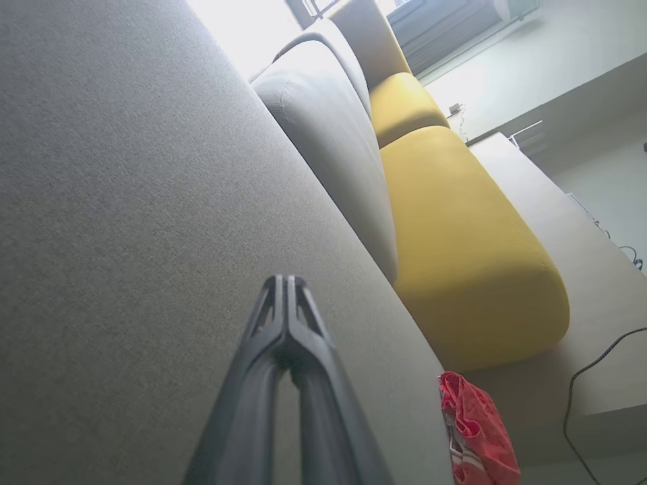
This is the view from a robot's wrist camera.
Input: distance point (410,329) and point (551,32)
(Unit: cm) A rough figure will do. Don't use digits.
Output: Two hundred seventy-five centimetres
Input: Checking: how far is point (267,139) from my camera right now? (Unit: cm) A rough figure will do. Don't use digits.
Output: Thirty-eight centimetres
Input: If I'm looking through this camera, how far away is point (306,183)? (Unit: cm) A rough figure will do. Don't use digits.
Output: Forty-three centimetres
Input: What's the camera depth reading for point (410,329)? (Unit: cm) A rough figure will do. Don't use digits.
Output: Fifty-five centimetres
Input: Depth of point (551,32) from the viewer? (Unit: cm) A rough figure will do. Don't use digits.
Output: Two hundred thirty-one centimetres
Input: distance from camera to point (637,85)? (Unit: cm) A rough figure will do. Don't use digits.
Output: One hundred sixty-eight centimetres
